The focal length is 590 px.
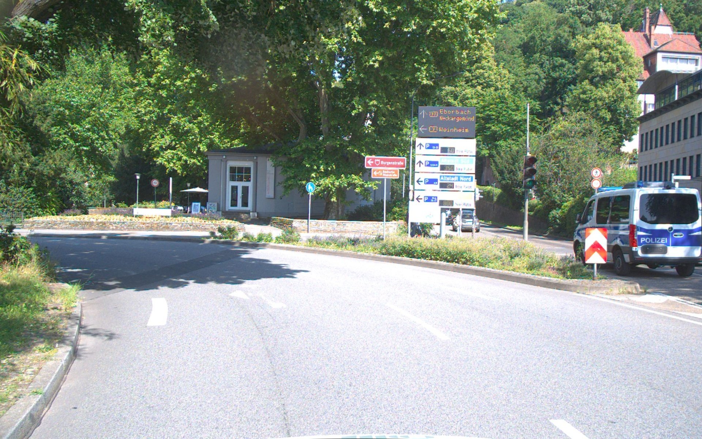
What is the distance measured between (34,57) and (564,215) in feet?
127

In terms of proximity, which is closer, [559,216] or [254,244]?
[254,244]

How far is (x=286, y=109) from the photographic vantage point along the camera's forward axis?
41904 mm

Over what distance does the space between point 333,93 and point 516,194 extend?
75.1ft

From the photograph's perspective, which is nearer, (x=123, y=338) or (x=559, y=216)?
(x=123, y=338)

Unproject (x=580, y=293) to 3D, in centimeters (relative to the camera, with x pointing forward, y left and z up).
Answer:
(1200, -455, -150)

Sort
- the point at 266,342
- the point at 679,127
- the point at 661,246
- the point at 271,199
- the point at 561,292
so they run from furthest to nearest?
the point at 679,127, the point at 271,199, the point at 661,246, the point at 561,292, the point at 266,342

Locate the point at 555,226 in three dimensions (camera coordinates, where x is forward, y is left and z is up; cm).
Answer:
(4122, -1390, -68)

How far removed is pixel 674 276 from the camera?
1574 cm

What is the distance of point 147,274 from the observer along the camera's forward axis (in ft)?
49.9

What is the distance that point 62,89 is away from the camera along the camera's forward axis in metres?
43.3

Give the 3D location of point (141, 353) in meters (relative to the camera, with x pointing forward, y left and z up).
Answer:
(6.71, 2.45, -1.49)

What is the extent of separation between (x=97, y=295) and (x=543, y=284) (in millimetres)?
9480

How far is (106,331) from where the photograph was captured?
26.0ft

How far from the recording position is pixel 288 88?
3906cm

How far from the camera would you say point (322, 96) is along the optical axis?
40.8 m

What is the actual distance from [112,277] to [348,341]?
921 cm

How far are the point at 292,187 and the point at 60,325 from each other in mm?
34376

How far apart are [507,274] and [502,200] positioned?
50.6 metres

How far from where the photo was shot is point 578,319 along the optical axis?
8.96m

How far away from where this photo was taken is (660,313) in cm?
965

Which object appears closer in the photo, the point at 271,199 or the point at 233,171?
the point at 271,199

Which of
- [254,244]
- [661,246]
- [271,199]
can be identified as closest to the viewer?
[661,246]
